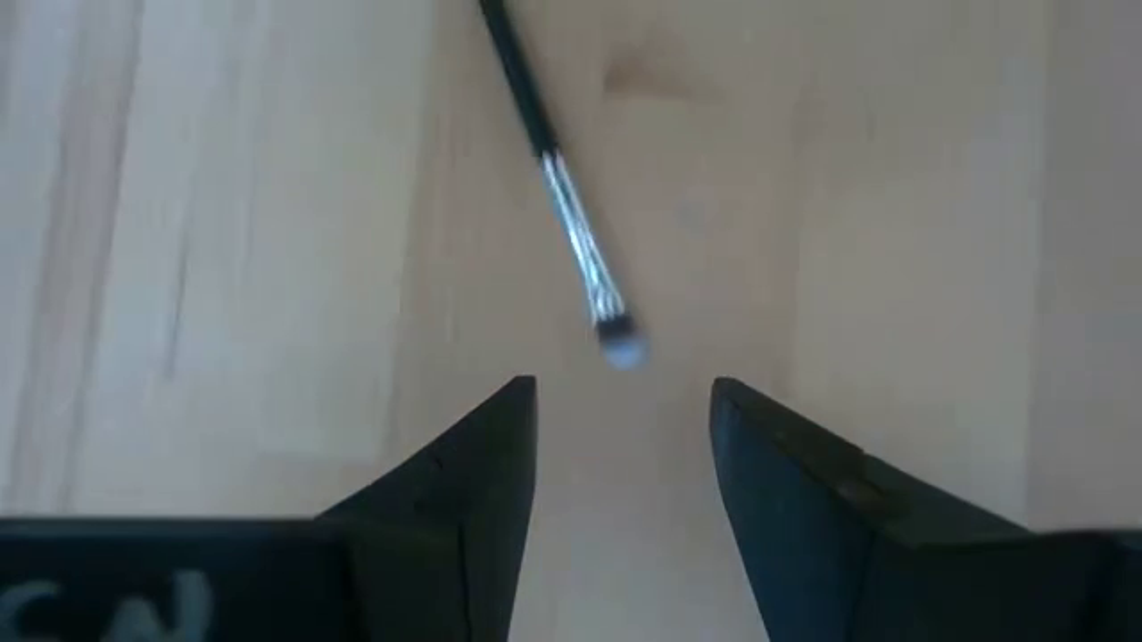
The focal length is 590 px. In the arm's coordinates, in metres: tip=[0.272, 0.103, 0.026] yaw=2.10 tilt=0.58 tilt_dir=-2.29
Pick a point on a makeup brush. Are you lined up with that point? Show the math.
Makeup brush: pixel (620, 337)
Going straight down, the gripper lands at: (636, 422)
Gap right in the image ~ -0.003 m
Gap up in the image ~ 0.018 m
Image right, in the arm's axes = (cos(yaw), sin(yaw)) = (cos(2.10), sin(2.10)) = (-0.505, 0.863)
Image up, in the arm's axes = (-sin(yaw), cos(yaw)) = (-0.863, -0.505)
Move = gap right * image right + gap up * image up = -0.003 * (-0.505, 0.863) + 0.018 * (-0.863, -0.505) = (-0.014, -0.012) m
Target = tip + move = (0.272, 0.103) + (-0.014, -0.012) = (0.258, 0.091) m
Distance to move = sqrt((-0.014)**2 + (-0.012)**2) = 0.018 m
Lined up (within 0.02 m)? 0.018 < 0.02, so yes
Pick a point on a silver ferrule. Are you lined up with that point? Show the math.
Silver ferrule: pixel (604, 300)
Going straight down, the gripper lands at: (636, 422)
Gap right in the image ~ -0.006 m
Gap up in the image ~ 0.027 m
Image right, in the arm's axes = (cos(yaw), sin(yaw)) = (cos(2.10), sin(2.10)) = (-0.505, 0.863)
Image up, in the arm's axes = (-sin(yaw), cos(yaw)) = (-0.863, -0.505)
Move = gap right * image right + gap up * image up = -0.006 * (-0.505, 0.863) + 0.027 * (-0.863, -0.505) = (-0.020, -0.019) m
Target = tip + move = (0.272, 0.103) + (-0.020, -0.019) = (0.252, 0.084) m
Distance to move = sqrt((-0.020)**2 + (-0.019)**2) = 0.028 m
Lined up (within 0.02 m)? 0.028 >= 0.02, so no
